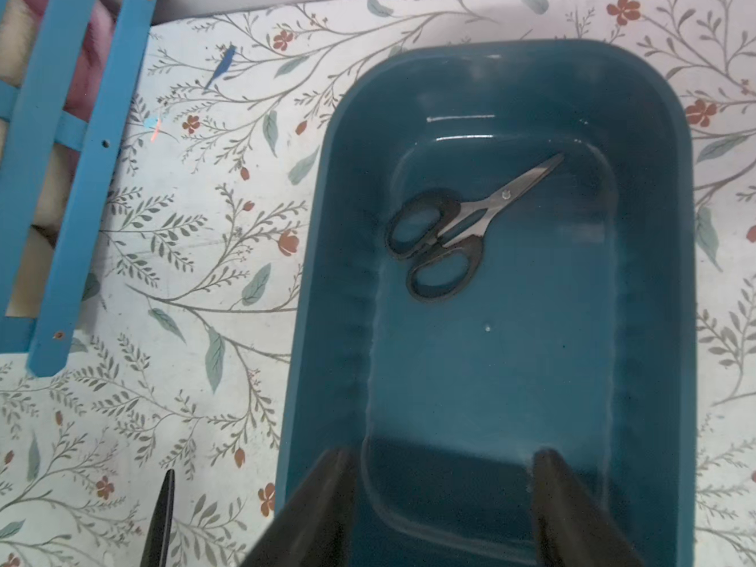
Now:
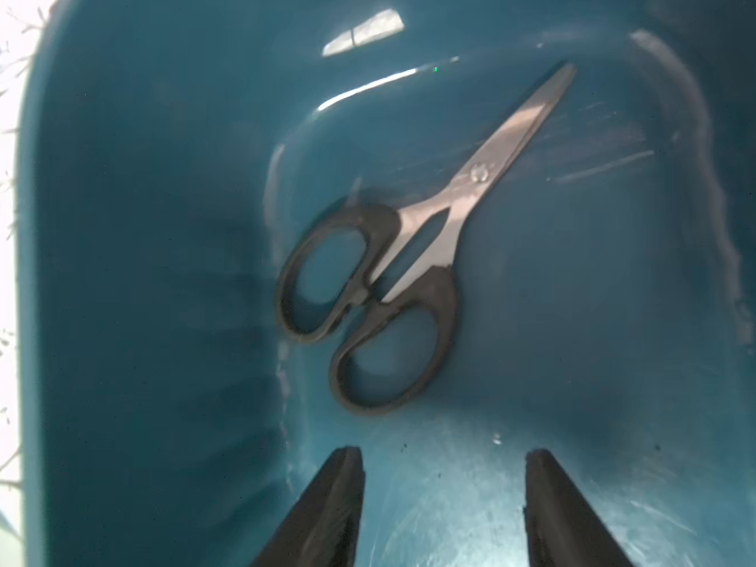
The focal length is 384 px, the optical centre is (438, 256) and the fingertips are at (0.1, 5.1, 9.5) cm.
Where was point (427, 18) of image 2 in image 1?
[496, 114]
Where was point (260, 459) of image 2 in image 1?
[362, 311]
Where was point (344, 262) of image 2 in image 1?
[425, 223]
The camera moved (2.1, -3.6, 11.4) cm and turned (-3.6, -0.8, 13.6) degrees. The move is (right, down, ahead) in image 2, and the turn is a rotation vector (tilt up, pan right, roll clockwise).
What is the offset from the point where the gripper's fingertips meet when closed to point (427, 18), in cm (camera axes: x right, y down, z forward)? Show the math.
Same point in image 1: (496, 114)
Lens distortion: small
Without the rotation = (496, 114) rotated by (3.6, 0.8, -13.6) degrees = (464, 75)
Parallax in y = 75 − 18 = 57 px
Pixels from centre = 75 − 256 = -181 px
Depth = (focal length × move down − pixels from centre × move ahead) / parallax = (384 × (-3.6) − (-181) × 11.4) / 57 = (-1382.4 − (-2063.4)) / 57 = 681 / 57 = 11.9 cm
Right of the camera ≈ -0.3 cm
Down from the camera ≈ -6.9 cm
Offset = (right, down, depth) − fingertips = (-0.3, -6.9, 11.9) − (0.1, 5.1, 9.5) = (-0.4, -12.0, 2.4) cm
Would the fingertips close on that exact spot? no
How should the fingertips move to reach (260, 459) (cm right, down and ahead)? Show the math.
Same point in image 1: (362, 311)
Lens distortion: small
Without the rotation = (362, 311) rotated by (3.6, 0.8, -13.6) degrees = (380, 302)
Parallax in y = 302 − 459 = -157 px
Pixels from centre = 302 − 256 = 46 px
Depth = (focal length × move down − pixels from centre × move ahead) / parallax = (384 × (-3.6) − 46 × 11.4) / (-157) = (-1382.4 − 524.4) / (-157) = -1906.8 / (-157) = 12.1 cm
Right of the camera ≈ -5.6 cm
Down from the camera ≈ 6.0 cm
Offset = (right, down, depth) − fingertips = (-5.6, 6.0, 12.1) − (0.1, 5.1, 9.5) = (-5.7, 0.9, 2.6) cm
Would the fingertips close on that exact spot? no
